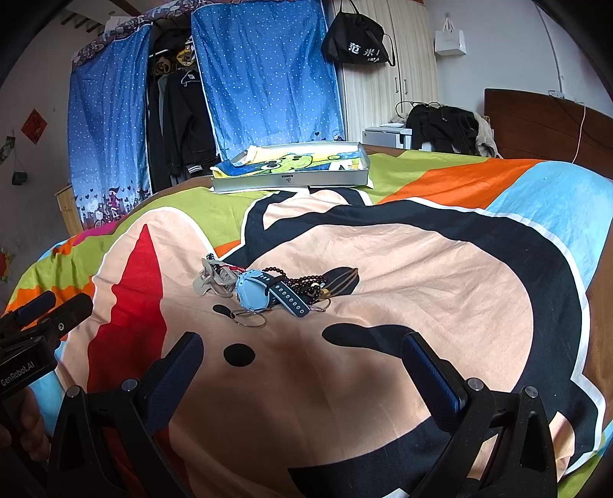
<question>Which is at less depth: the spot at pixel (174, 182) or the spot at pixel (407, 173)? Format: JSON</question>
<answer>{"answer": "spot at pixel (407, 173)"}</answer>
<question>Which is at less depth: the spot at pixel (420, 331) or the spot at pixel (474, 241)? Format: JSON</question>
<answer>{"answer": "spot at pixel (420, 331)"}</answer>
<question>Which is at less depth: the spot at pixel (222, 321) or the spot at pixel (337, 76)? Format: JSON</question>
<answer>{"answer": "spot at pixel (222, 321)"}</answer>
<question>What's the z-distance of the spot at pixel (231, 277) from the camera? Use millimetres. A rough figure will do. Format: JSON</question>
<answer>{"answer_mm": 322}</answer>
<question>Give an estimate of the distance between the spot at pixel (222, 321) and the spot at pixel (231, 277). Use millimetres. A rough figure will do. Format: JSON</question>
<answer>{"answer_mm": 90}</answer>
